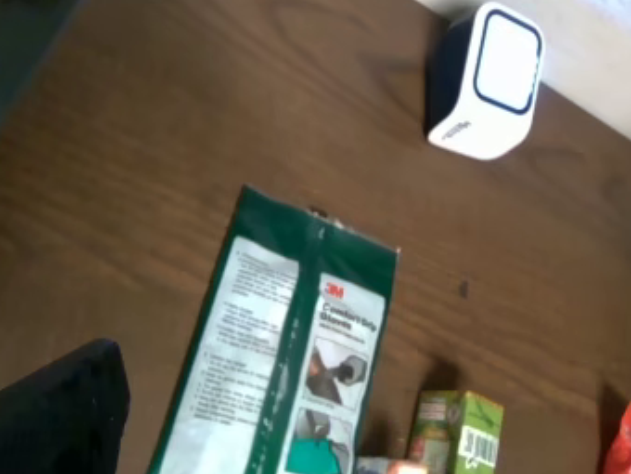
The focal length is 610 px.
For a straight-on approach to the green packet seen at <273, 385>, what lateral and vertical repositioning does the gripper need first? Round it.
The gripper is lined up with the green packet seen at <273, 385> once it moves 8 cm left and 23 cm down.
What's the depth of the green packet seen at <273, 385> in this frame? Round it.
Seen from the camera, the green packet seen at <273, 385> lies at a depth of 39 cm.
